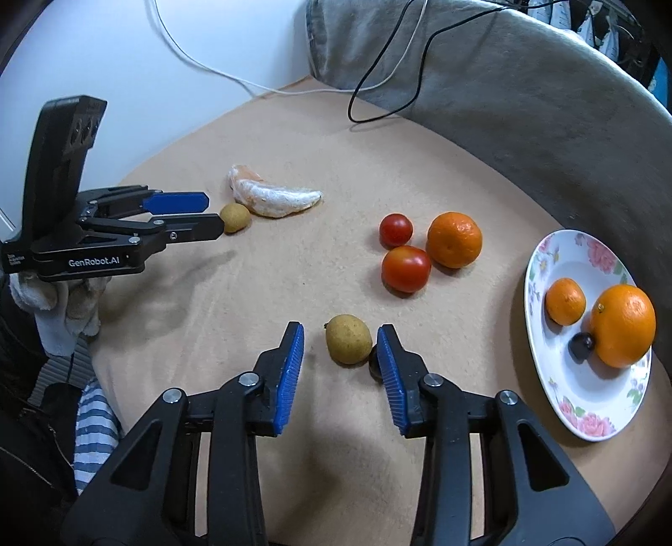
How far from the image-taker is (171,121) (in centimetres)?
29.5

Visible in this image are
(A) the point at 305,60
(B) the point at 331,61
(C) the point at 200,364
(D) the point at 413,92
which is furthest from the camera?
(A) the point at 305,60

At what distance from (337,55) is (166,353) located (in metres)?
0.447

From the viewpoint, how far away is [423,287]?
177 mm

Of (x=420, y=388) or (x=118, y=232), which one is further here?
(x=118, y=232)

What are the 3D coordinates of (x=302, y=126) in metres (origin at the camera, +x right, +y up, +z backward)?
(-0.046, 0.181, -0.301)

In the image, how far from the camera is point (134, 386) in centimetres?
13.4

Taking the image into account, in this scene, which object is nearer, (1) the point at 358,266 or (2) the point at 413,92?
(1) the point at 358,266

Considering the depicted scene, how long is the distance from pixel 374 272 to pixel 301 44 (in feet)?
1.404

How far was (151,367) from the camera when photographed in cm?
14.4

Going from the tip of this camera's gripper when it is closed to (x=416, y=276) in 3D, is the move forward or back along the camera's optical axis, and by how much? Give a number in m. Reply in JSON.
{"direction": "forward", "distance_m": 0.030}

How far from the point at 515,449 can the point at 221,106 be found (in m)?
0.490

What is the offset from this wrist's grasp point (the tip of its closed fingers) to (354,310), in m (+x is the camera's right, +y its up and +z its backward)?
(0.010, 0.007, -0.041)

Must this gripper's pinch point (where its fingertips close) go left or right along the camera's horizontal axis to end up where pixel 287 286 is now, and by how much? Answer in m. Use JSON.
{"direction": "left", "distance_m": 0.037}

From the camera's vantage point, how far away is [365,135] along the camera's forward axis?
0.281 meters

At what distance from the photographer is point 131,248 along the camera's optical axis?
104mm

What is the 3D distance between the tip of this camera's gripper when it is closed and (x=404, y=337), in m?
0.052

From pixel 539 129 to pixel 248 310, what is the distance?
0.307m

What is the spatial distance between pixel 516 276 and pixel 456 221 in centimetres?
7.7

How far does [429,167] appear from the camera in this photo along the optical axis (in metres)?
0.245

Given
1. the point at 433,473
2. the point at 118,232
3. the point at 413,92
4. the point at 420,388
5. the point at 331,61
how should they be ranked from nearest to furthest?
the point at 433,473 → the point at 420,388 → the point at 118,232 → the point at 413,92 → the point at 331,61

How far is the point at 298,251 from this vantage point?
0.198 metres

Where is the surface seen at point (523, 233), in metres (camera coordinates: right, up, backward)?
(0.174, 0.030, -0.197)

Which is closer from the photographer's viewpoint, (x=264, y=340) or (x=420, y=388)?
(x=420, y=388)

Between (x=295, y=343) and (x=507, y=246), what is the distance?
19.3 centimetres

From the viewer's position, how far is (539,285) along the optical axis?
0.490 feet

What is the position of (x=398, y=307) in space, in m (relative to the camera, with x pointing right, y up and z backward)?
(0.041, -0.028, -0.170)
